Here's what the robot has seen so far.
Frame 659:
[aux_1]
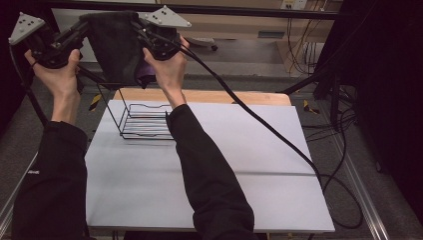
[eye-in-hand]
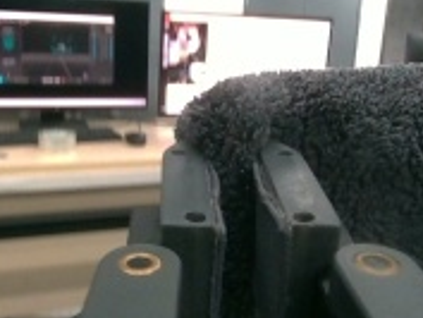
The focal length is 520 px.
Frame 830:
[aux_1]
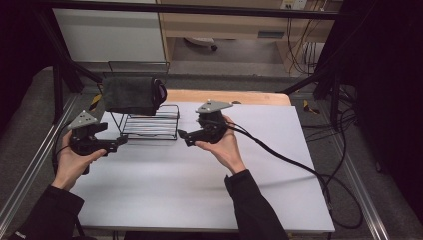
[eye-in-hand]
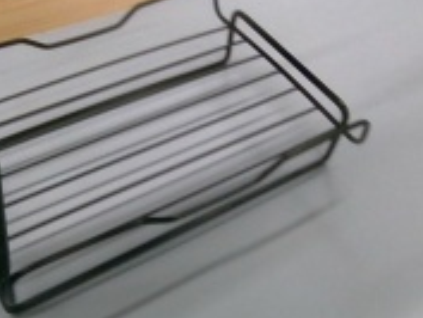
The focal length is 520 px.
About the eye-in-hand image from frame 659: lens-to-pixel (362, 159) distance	0.13 m.
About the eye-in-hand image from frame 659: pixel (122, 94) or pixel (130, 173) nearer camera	Pixel (130, 173).
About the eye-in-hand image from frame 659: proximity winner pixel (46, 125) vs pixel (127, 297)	Pixel (127, 297).
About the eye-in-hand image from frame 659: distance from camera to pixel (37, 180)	1.22 m.
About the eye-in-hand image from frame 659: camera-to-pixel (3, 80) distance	1.55 m.
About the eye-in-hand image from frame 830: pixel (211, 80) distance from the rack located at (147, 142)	0.07 m.
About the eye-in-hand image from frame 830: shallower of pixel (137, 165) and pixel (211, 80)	Pixel (137, 165).
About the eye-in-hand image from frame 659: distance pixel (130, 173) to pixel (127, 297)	1.27 m.
